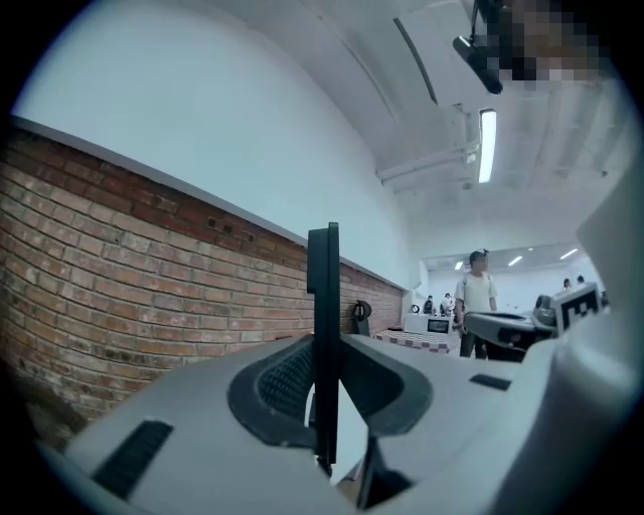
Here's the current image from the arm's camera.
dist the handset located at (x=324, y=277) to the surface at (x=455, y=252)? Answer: 3.24 m.
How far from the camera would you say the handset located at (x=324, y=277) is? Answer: 0.11 m.
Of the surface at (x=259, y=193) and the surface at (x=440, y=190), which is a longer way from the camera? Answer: The surface at (x=440, y=190).
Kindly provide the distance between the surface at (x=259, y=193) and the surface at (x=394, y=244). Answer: 1.97 m.
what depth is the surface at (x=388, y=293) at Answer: 2.05 m.
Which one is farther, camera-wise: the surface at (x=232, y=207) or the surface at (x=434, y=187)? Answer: The surface at (x=434, y=187).
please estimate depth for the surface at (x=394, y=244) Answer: 2.05 m.
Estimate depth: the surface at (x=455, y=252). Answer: 2.25 m.
